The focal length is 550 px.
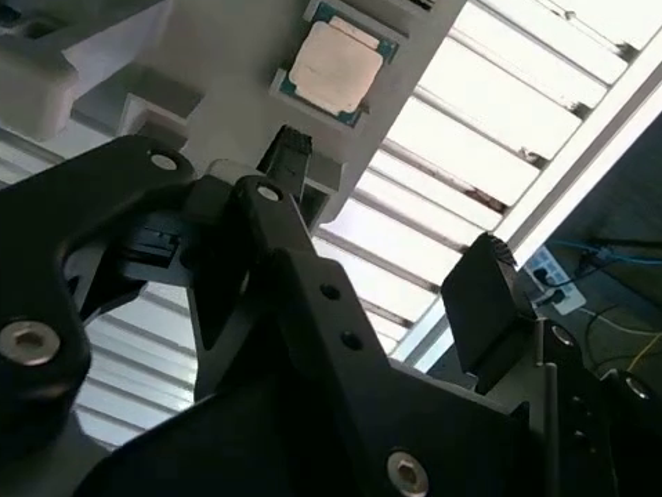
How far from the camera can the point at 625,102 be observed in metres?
0.315

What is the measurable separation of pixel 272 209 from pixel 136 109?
0.749 ft

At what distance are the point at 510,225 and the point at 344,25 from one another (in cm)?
17.5

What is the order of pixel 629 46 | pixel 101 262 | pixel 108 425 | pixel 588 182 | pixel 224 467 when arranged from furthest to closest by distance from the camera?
pixel 108 425, pixel 588 182, pixel 629 46, pixel 101 262, pixel 224 467

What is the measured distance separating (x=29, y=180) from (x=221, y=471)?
5.5 cm

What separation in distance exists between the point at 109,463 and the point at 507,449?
57mm

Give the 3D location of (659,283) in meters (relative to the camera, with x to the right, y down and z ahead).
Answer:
(0.814, 0.087, 1.315)

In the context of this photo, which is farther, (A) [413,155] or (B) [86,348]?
(A) [413,155]

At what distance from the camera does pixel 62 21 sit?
12.26 inches

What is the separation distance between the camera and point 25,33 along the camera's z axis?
289mm

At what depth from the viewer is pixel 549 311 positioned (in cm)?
140.6

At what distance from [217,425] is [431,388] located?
36 millimetres

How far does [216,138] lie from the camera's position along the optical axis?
34.3 cm

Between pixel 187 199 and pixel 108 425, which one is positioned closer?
pixel 187 199

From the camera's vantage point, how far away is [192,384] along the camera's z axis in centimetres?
48.2

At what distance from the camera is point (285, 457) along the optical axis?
7.0 cm

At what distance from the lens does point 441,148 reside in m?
0.342

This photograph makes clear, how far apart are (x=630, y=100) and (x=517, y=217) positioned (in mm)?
99

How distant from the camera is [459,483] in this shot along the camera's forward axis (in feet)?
0.244

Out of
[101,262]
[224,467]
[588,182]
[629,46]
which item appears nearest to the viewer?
[224,467]

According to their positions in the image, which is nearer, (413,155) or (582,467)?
(582,467)

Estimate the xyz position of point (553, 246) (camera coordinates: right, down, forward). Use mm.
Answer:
(534, -5, 1289)

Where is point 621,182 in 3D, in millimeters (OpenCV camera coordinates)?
(659, -149, 1205)
